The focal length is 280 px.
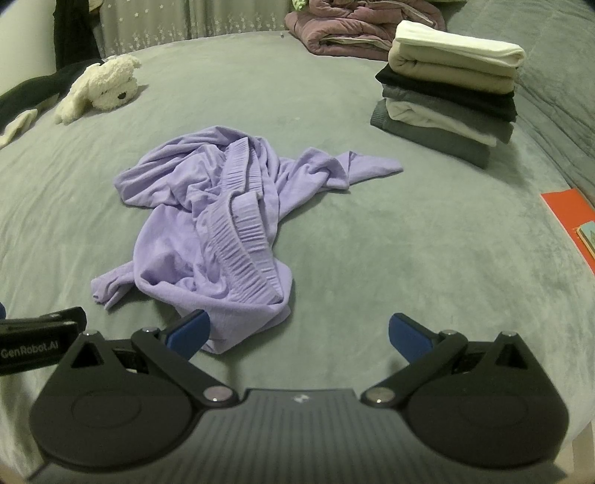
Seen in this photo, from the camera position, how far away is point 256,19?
170.8 cm

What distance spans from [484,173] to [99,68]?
2.601 feet

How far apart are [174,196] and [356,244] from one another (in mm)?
174

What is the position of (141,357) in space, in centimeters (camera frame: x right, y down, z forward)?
(-5.0, 3.5, 7.3)

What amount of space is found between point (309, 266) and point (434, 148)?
11.73 inches

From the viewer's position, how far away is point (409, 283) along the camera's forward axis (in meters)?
0.216

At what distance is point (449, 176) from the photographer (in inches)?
12.83

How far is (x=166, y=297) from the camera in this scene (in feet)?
0.506

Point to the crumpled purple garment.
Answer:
(208, 220)

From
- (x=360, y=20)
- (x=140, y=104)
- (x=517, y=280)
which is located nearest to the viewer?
(x=517, y=280)

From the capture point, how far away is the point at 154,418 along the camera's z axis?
0.043 metres

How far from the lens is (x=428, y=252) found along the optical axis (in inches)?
9.39

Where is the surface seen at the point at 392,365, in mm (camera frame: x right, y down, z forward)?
(65, 82, 173)

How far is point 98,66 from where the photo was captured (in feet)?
1.538

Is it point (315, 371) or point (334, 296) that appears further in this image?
point (334, 296)

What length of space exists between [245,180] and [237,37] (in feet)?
4.125

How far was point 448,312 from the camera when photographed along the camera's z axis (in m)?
0.198

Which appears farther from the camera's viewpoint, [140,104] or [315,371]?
[140,104]
